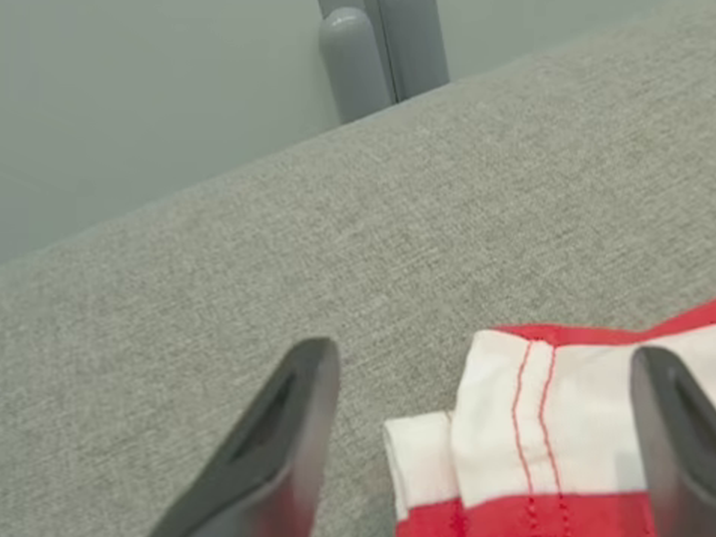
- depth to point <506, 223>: 17 cm
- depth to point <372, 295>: 17 cm
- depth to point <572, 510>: 11 cm
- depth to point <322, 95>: 53 cm
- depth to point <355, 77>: 51 cm
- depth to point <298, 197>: 21 cm
